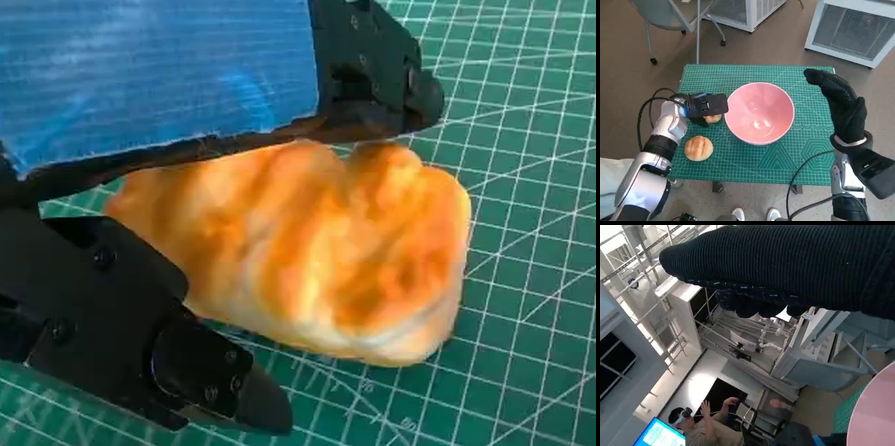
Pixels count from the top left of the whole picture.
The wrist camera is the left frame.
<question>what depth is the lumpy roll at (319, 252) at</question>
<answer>13.5 cm</answer>
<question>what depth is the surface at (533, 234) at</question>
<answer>16.9 cm</answer>
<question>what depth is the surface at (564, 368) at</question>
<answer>14.8 cm</answer>
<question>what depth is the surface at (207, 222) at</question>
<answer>14.5 cm</answer>
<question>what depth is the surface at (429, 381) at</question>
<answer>15.5 cm</answer>
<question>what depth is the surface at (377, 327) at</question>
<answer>12.5 cm</answer>
